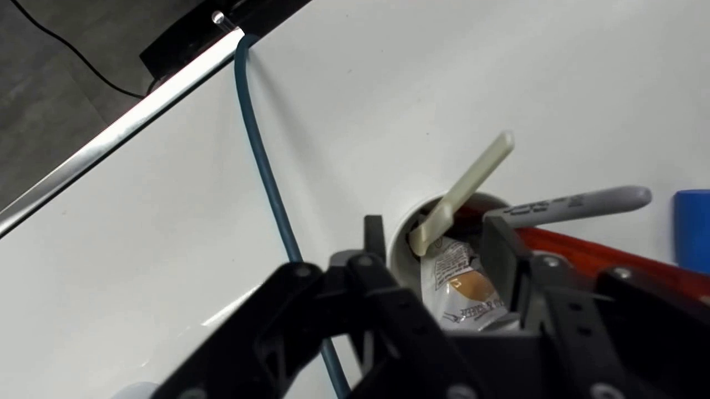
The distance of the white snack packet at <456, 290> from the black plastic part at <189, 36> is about 111.2 cm.
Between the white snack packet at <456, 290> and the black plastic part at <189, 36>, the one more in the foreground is the white snack packet.
